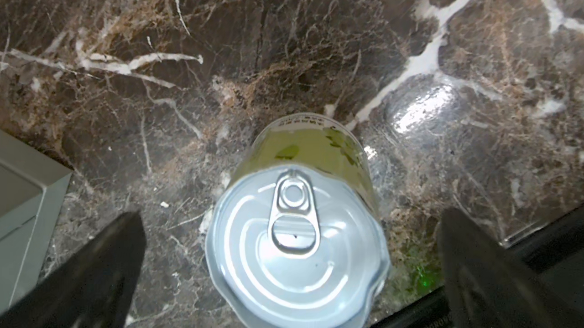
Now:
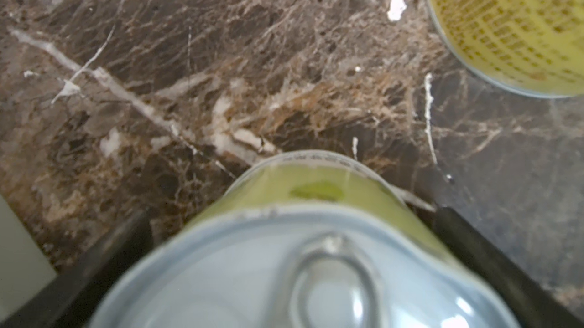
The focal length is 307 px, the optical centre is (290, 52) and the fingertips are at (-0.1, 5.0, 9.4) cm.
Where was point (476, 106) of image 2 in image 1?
out of view
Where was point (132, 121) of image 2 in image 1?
[40, 70]
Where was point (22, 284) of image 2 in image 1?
[30, 161]
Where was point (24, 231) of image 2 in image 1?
[17, 140]
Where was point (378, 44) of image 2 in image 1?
out of view
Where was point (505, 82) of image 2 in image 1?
out of view
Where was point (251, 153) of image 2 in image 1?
[102, 63]
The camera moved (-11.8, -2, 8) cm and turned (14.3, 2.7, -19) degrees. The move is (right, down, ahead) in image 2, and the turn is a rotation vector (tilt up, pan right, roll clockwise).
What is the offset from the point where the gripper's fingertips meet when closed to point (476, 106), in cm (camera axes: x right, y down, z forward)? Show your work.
Match in image 1: out of view, so can't triangulate
Depth: about 10.3 cm
Right of the camera = (x - centre x) * depth / focal length = (476 - 290) * 10.3 / 307 = 6.2 cm
Down from the camera = (y - centre y) * depth / focal length = (106 - 52) * 10.3 / 307 = 1.8 cm
From the fingertips = (right, down, depth) - fingertips = (6.2, 1.8, 10.3) - (-0.1, 5.0, 9.4) = (6.3, -3.2, 0.9) cm
Between the fingers? no
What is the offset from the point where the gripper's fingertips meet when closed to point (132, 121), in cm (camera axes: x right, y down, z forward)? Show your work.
Match in image 1: (40, 70)
Lens distortion: small
With the camera's turn undone = (40, 70) rotated by (-14.3, -2.7, 19) degrees = (7, 59)
Disparity in x = 7 - 132 = -125 px
Pixels from centre = 7 - 290 = -283 px
Depth = (focal length * move right - pixels from centre * move ahead) / disparity = (307 * (-11.8) - (-283) * 8) / (-125) = (-3622.6 - (-2264)) / (-125) = -1358.6 / (-125) = 10.9 cm
Right of the camera: about -5.6 cm
Down from the camera: about 2.3 cm
From the fingertips = (right, down, depth) - fingertips = (-5.6, 2.3, 10.9) - (-0.1, 5.0, 9.4) = (-5.5, -2.7, 1.5) cm
Between the fingers? no
